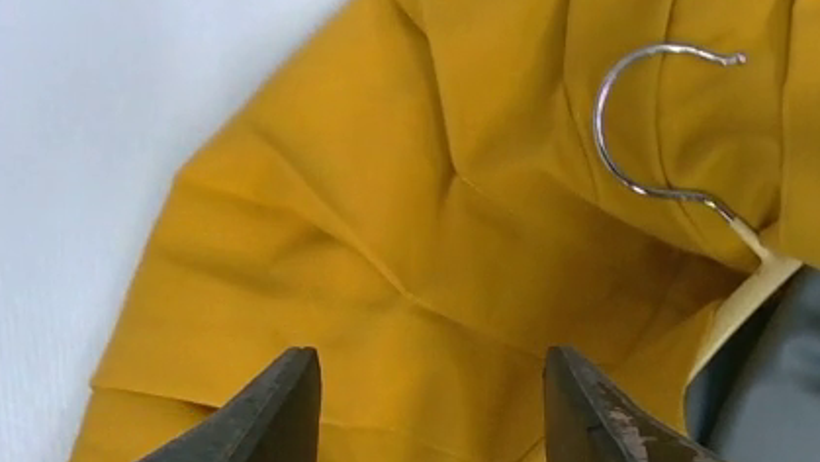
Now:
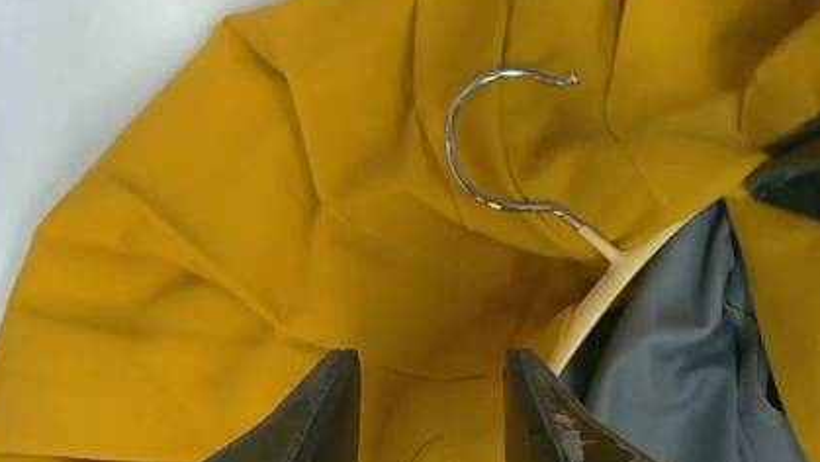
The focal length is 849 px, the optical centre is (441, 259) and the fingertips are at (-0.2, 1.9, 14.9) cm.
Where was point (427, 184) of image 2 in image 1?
[567, 162]
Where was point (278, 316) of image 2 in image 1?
[406, 283]
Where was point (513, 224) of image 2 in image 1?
[654, 211]
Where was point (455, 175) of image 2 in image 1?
[599, 153]
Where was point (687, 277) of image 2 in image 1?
out of view
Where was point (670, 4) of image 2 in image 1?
out of view
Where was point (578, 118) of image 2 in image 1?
[745, 104]
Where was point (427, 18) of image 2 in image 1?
out of view
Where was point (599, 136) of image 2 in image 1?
[767, 125]
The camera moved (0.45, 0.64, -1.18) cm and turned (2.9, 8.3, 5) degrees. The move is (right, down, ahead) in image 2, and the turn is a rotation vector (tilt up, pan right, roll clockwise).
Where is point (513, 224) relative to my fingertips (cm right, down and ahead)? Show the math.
In image 1: (654, 211)
Lens distortion: small
Without the rotation = (654, 211) rotated by (-2.9, -8.3, -5) degrees = (524, 242)
Disparity in y = 242 - 224 = 18 px
Pixels from centre = 242 - 259 = -17 px
Depth = (focal length * move down - pixels from centre * move ahead) / disparity = (849 * 0.64 - (-17) * (-1.18)) / 18 = (543.36 - 20.06) / 18 = 523.3 / 18 = 29.1 cm
Right of the camera = (x - centre x) * depth / focal length = (513 - 441) * 29.1 / 849 = 2.5 cm
Down from the camera = (y - centre y) * depth / focal length = (224 - 259) * 29.1 / 849 = -1.2 cm
From the fingertips = (right, down, depth) - fingertips = (2.5, -1.2, 29.1) - (-0.2, 1.9, 14.9) = (2.7, -3.1, 14.2) cm
Between the fingers? no
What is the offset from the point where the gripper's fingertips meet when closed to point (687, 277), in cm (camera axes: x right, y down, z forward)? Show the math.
In image 1: out of view, so can't triangulate
Depth ~ 30.3 cm
Right of the camera = (x - centre x) * depth / focal length = (687 - 441) * 30.3 / 849 = 8.8 cm
Down from the camera = (y - centre y) * depth / focal length = (277 - 259) * 30.3 / 849 = 0.6 cm
From the fingertips = (right, down, depth) - fingertips = (8.8, 0.6, 30.3) - (-0.2, 1.9, 14.9) = (9.0, -1.3, 15.4) cm
Between the fingers? no
